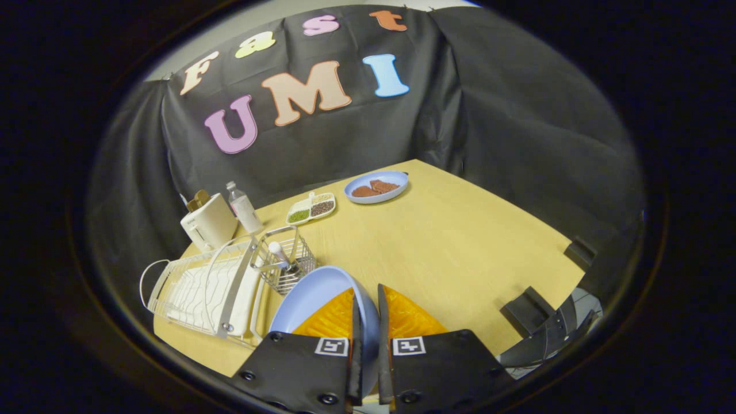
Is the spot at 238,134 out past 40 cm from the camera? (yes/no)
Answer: Yes
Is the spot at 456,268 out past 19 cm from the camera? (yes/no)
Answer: Yes
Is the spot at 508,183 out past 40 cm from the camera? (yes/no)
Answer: Yes
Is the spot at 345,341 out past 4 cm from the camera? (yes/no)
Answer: Yes
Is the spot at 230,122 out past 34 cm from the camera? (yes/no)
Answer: Yes
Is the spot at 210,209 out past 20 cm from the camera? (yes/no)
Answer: Yes
